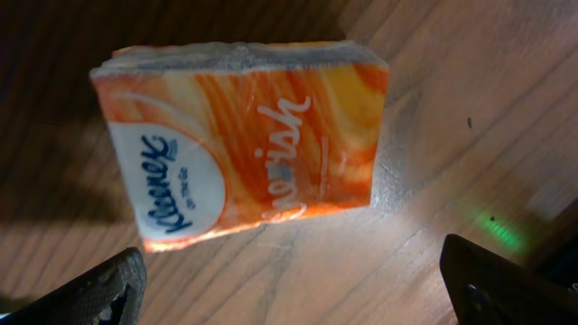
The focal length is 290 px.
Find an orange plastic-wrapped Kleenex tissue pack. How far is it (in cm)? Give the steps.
Location: (248, 143)
Edge pixels: (118, 156), (386, 94)
Apparent span = sqrt((386 - 118)^2 + (156 - 94)^2) = 275 px
True span ≈ 7.1 cm
Depth = focal length * true span / apparent span = 290 * 7.1 / 275 = 7.5 cm
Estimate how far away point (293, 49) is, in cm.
8.7
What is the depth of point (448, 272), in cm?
9.2
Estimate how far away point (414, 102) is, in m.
0.120
